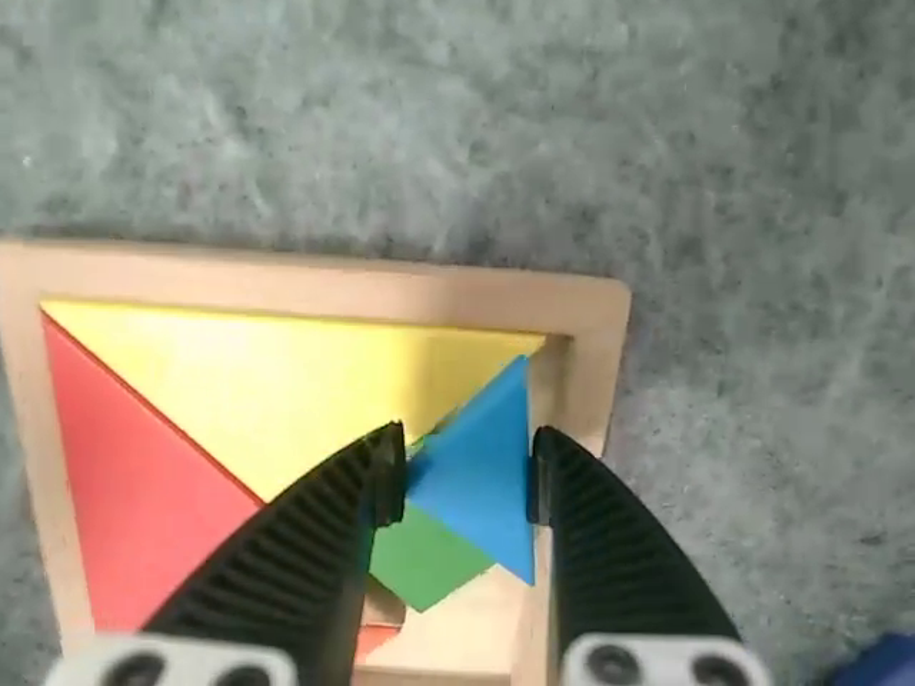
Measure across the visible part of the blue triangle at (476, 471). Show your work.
Actual span ≈ 2.1 cm
Edge pixels: (411, 474), (527, 470)
Span in the image = √((527 − 411)² + (474 − 470)²) = 116 px
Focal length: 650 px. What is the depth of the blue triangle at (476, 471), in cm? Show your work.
Distance from the camera = focal length × actual span ÷ span in the image = 650 × 2.1 ÷ 116 = 11.8 cm
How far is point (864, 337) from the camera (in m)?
0.132
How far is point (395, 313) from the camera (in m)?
0.125
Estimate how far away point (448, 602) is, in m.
0.161
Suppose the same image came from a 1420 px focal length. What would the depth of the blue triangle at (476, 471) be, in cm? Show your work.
Distance from the camera = focal length × actual span ÷ span in the image = 1420 × 2.1 ÷ 116 = 25.7 cm
